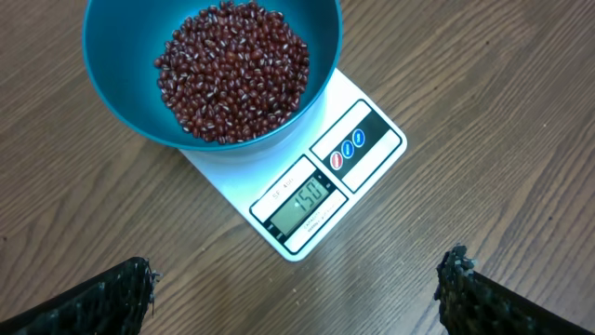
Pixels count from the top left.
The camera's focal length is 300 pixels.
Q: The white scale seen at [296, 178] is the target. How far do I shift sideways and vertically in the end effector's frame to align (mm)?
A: It's 2 millimeters to the left and 49 millimeters down in the gripper's frame.
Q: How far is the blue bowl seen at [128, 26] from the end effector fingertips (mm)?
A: 229 millimeters, roughly.
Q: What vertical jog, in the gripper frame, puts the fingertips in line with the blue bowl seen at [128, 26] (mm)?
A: The up/down offset of the blue bowl seen at [128, 26] from the tool axis, in the tool frame, is 69 millimeters up.
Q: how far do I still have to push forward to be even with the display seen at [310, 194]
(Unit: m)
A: About 0.152 meters.
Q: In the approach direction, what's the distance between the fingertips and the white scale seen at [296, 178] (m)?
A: About 0.158 meters, forward only.
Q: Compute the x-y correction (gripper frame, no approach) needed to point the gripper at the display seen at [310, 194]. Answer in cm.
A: The in-plane displacement from the gripper axis to the display seen at [310, 194] amounts to 1.1 centimeters to the right and 6.2 centimeters down.
